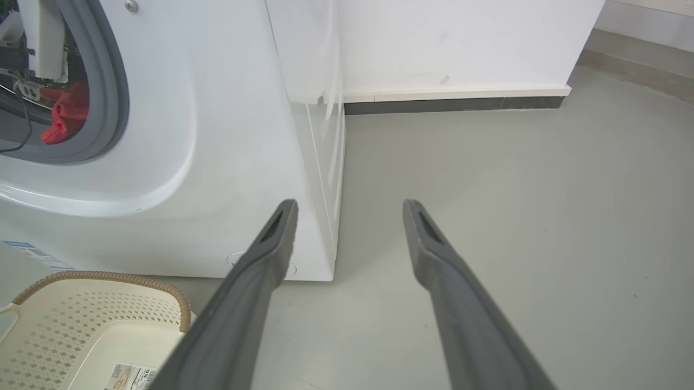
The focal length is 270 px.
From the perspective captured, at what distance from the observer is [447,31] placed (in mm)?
701

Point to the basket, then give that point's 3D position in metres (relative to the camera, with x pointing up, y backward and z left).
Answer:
(108, 279), at (-0.132, -0.386, 0.356)

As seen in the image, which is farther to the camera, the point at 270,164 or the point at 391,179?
the point at 391,179

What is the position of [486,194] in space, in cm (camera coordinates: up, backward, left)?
(-0.6, -63.4, -33.8)

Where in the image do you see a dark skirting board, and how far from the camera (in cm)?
(456,102), 83.9 cm

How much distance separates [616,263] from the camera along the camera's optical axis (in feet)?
1.619

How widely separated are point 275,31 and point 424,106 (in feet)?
2.500

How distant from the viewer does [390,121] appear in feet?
2.823

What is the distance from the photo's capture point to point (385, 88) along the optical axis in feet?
2.742

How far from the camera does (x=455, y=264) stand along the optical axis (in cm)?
7.8

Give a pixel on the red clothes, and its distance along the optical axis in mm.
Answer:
(68,114), 310 mm

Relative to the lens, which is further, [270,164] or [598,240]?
[598,240]

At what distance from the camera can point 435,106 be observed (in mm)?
857

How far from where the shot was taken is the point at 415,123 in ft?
2.756

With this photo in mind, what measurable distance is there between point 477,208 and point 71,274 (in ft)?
2.505

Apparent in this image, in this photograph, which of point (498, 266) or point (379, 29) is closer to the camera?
point (498, 266)

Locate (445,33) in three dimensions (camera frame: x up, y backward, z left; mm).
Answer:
(425, -705, -269)

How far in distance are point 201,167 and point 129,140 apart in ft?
0.293

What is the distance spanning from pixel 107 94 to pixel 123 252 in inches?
12.78

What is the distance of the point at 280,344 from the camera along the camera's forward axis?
0.453m
